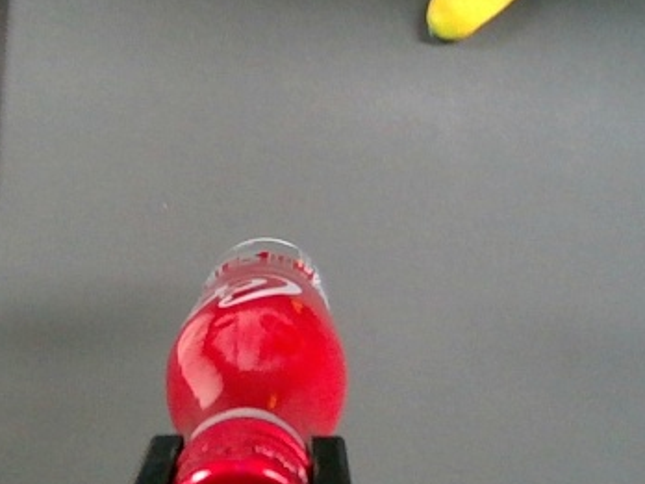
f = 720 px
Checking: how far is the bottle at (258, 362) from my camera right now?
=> About 6.7in
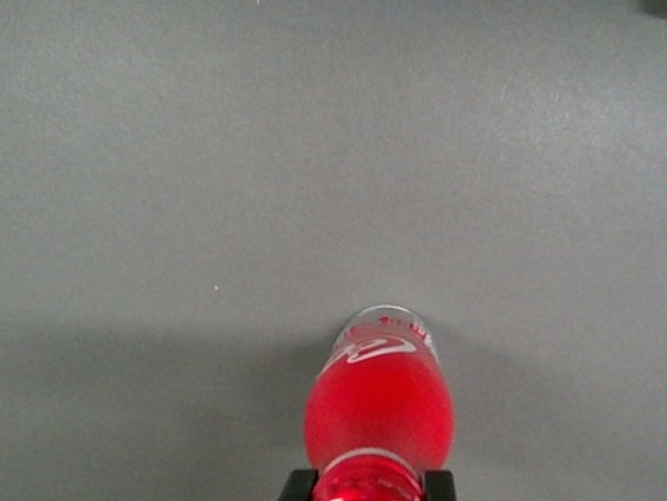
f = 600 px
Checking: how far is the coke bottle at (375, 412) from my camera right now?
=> About 6.6in
